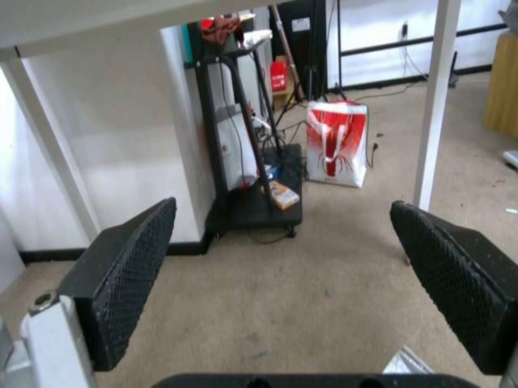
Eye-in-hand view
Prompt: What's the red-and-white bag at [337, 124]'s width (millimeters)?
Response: 276 millimeters

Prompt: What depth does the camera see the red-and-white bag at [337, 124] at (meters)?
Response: 1.223 meters

